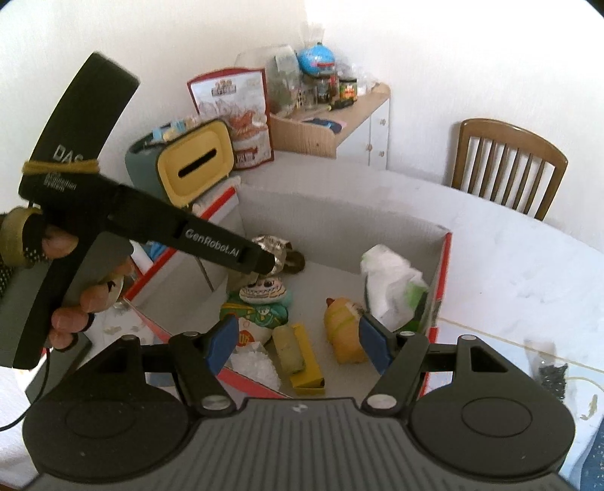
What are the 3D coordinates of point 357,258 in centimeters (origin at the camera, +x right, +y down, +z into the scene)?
(7.0, 0.6, 35.9)

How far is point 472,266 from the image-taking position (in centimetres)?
36.9

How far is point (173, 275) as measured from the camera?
0.301m

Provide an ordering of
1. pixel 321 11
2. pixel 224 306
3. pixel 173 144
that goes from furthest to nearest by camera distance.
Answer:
pixel 321 11, pixel 173 144, pixel 224 306

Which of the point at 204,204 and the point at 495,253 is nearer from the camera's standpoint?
the point at 495,253

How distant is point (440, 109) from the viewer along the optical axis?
2.989ft

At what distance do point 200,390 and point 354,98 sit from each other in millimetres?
1002

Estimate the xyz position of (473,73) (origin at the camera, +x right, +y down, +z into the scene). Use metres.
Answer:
(0.629, -0.662, 0.741)

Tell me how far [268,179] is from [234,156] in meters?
0.101

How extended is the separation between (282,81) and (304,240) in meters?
0.645

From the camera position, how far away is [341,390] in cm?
26.5

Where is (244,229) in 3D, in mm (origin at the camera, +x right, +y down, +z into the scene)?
(-85, -35, 405)

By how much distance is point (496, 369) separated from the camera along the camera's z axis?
6.5cm

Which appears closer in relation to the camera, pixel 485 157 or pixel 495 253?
pixel 495 253

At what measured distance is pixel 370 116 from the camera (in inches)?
31.39

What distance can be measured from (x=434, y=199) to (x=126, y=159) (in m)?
0.604

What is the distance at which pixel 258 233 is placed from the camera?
40.3 cm

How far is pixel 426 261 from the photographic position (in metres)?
0.307

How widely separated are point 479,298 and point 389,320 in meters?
0.199

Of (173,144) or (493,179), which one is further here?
(493,179)

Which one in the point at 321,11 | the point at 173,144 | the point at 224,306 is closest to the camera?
the point at 224,306

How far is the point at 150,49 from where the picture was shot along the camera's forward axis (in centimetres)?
43.5

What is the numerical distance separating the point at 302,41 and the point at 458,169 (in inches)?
31.27
